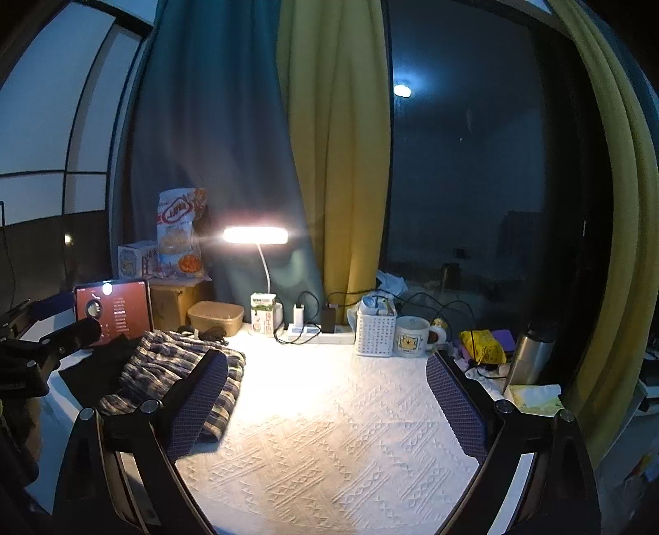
Question: Please work out how wide the white basket is.
Answer: around 9.4 centimeters

Question: Which one's further back, the white basket or the white textured cover?
Answer: the white basket

